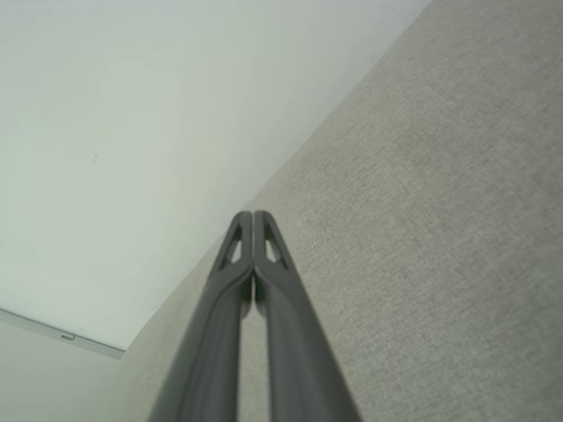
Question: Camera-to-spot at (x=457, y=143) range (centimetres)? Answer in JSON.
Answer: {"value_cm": 22.1}

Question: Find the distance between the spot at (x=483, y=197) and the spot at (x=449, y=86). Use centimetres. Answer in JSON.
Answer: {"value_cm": 10.9}

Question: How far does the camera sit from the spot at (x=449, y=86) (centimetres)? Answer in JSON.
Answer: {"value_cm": 25.4}

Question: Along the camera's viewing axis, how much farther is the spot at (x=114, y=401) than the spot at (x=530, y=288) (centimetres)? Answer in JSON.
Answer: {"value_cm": 39.3}

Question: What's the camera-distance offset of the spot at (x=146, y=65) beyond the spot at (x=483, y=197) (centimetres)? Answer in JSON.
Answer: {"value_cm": 34.5}

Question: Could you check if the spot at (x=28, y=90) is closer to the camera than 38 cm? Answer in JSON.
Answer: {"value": false}

